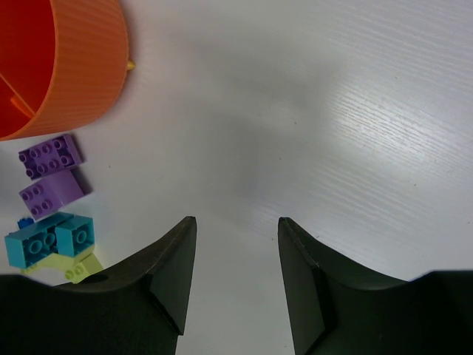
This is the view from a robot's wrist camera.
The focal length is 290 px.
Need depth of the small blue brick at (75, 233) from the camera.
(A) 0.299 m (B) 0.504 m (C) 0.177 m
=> (A) 0.299 m
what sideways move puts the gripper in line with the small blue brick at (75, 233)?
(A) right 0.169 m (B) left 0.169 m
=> (B) left 0.169 m
